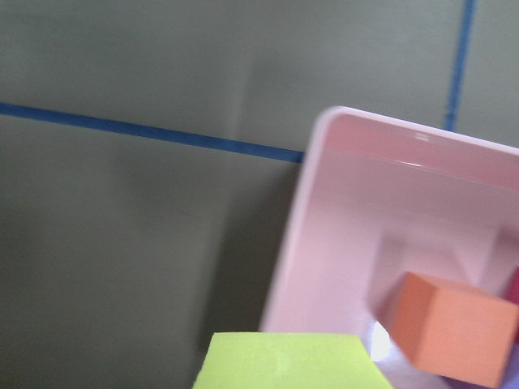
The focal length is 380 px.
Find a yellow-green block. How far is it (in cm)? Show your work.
Location: (242, 360)
Edges: (205, 360), (370, 360)
Span in pixels = 370 - 205 = 165 px
True span ≈ 5.5 cm
Distance = focal length · true span / span in pixels = 380 · 5.5 / 165 = 12.7 cm
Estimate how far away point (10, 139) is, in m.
0.321
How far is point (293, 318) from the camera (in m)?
0.329
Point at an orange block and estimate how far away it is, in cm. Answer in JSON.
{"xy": [452, 328], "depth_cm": 27.9}
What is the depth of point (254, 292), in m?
0.329
